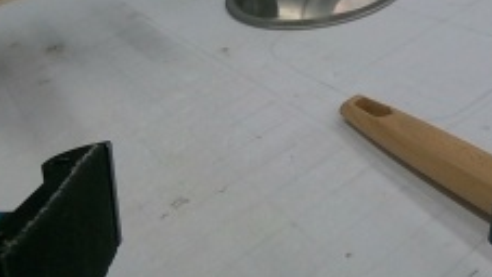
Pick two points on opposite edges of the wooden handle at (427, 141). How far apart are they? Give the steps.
Actual size: about 1.9 cm
Endpoints: (412, 166), (437, 127)
Size in pixels = sqrt((437 - 412)^2 + (166 - 127)^2) = 46 px
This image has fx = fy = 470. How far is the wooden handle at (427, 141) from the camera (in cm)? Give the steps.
Depth = focal length * actual size / size in pixels = 470 * 1.9 / 46 = 19.4 cm
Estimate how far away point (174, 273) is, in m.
0.192
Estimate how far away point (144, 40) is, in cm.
36.9
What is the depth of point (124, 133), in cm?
27.4
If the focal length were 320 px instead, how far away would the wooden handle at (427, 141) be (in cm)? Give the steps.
Depth = focal length * actual size / size in pixels = 320 * 1.9 / 46 = 13.2 cm
